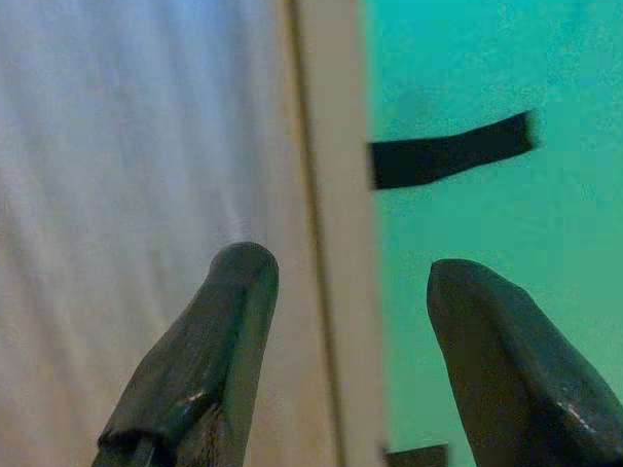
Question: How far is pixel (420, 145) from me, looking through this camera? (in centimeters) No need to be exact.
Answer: 16 cm.

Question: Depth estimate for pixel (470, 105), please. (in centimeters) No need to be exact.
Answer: 16 cm.

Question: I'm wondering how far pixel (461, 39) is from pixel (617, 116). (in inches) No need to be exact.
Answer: 3 in.

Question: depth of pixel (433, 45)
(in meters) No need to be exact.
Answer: 0.15 m.

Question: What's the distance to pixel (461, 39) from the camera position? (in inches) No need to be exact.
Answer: 6 in.

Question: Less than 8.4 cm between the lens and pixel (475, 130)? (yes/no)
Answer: No.

